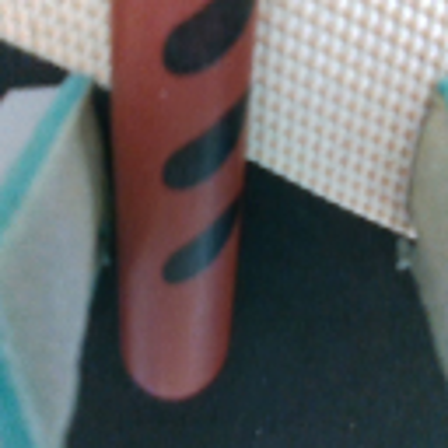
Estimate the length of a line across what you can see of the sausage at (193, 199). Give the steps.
True size: about 1.6 cm
Opposite edges: (117, 199), (239, 199)
Apparent size = 239 - 117 = 122 px
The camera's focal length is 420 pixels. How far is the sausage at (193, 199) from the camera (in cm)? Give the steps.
Depth = focal length * true size / apparent size = 420 * 1.6 / 122 = 5.5 cm
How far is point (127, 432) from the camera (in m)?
0.08
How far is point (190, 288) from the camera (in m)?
0.05
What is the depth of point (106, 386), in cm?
7.5
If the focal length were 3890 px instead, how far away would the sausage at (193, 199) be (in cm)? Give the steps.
Depth = focal length * true size / apparent size = 3890 * 1.6 / 122 = 51.0 cm
